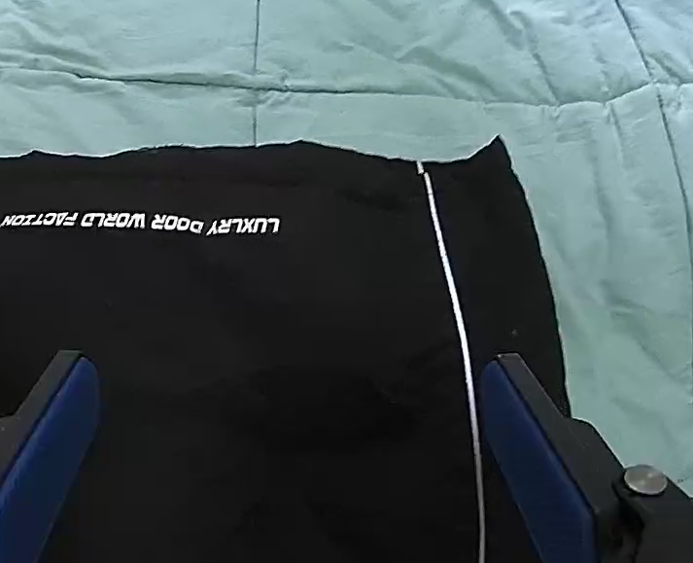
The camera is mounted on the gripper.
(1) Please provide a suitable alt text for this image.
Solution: A gripper with blue pads is positioned over a black cloth item with white lettering and a white stripe, spread on a pale green quilted cover.
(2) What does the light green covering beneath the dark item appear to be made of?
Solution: Quilted fabric
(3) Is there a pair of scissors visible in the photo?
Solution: No, there is no pair of scissors visible in the photo.
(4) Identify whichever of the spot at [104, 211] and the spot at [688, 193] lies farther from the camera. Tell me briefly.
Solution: the spot at [688, 193]
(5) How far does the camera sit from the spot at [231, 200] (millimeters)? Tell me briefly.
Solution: Approximately 413 mm.
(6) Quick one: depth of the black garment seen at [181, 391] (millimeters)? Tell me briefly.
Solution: Roughly 352 mm from the viewpoint.
